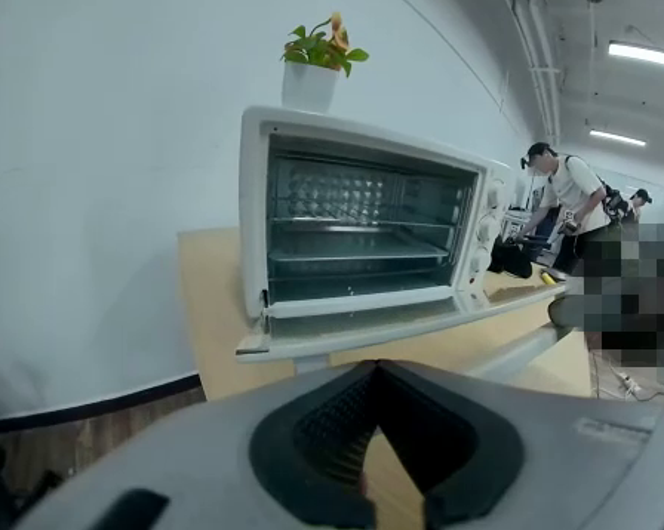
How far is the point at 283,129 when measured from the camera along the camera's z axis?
0.706ft

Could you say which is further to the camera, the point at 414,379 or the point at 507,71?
the point at 507,71

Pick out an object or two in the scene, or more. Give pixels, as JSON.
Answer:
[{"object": "lowered door", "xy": [335, 330]}, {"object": "oven", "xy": [366, 225]}]

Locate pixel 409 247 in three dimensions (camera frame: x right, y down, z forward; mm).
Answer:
(143, -31, 394)

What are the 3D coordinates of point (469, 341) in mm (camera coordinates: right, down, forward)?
(204, 120, 292)

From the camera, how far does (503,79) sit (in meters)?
1.681

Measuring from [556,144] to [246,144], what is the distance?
6.543 meters

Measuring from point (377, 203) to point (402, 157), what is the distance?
0.251m

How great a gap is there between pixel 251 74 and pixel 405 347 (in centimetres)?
97.6

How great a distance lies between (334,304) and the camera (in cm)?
32.2

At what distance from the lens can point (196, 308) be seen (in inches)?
13.56

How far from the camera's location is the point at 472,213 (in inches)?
12.59

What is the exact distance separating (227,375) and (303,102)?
0.325m

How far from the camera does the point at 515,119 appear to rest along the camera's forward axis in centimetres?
219.8

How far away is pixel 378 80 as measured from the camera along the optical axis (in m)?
0.942

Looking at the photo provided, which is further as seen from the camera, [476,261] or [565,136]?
[565,136]

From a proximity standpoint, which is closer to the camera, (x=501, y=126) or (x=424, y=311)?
(x=424, y=311)

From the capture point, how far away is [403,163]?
1.008ft
